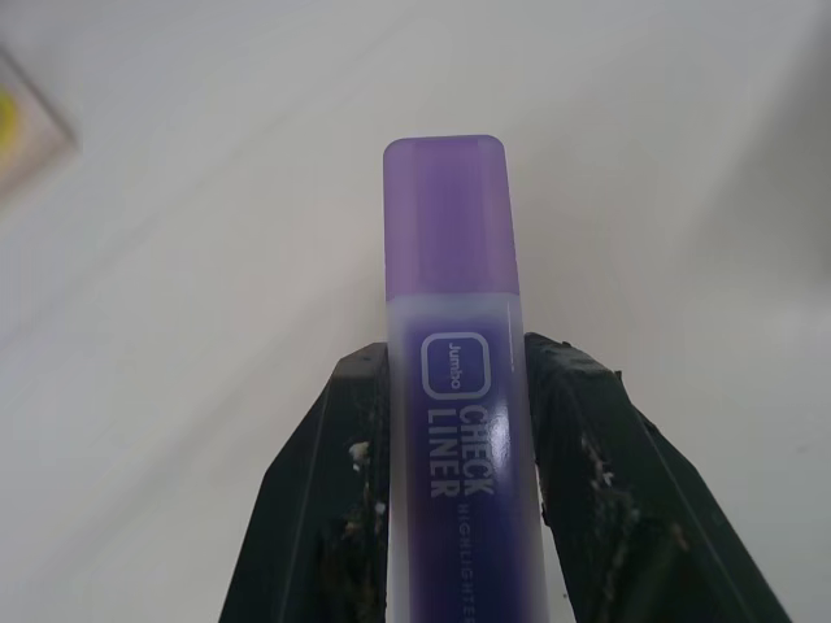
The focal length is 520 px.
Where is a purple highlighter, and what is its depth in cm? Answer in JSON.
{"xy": [465, 544], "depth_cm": 7.9}
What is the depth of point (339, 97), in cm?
22.6
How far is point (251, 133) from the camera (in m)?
0.23
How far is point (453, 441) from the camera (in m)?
0.08
